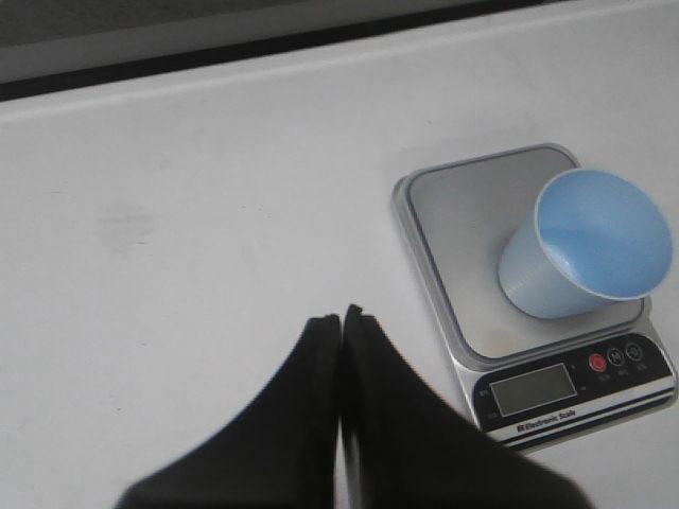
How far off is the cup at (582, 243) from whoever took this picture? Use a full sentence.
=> The distance between the camera and the cup at (582, 243) comes out to 32.3 cm.
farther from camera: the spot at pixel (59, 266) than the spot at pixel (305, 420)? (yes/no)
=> Yes
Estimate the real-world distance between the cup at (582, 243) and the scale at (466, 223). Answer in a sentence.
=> The actual distance between the cup at (582, 243) and the scale at (466, 223) is close to 7.2 cm.
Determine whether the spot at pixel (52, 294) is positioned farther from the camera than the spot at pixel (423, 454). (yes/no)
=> Yes
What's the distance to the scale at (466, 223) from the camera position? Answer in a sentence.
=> Looking through the camera, the scale at (466, 223) is about 35.3 cm away.
